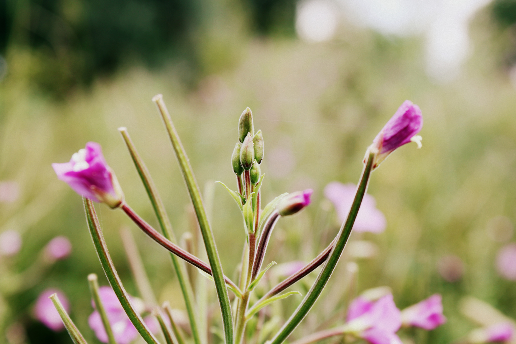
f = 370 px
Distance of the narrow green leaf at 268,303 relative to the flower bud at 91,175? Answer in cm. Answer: 5.3 centimetres
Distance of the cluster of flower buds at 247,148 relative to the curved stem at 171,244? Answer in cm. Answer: 3.0 centimetres
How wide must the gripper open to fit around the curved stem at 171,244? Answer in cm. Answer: 0.2 centimetres
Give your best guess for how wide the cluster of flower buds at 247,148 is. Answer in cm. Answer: 0.8 centimetres
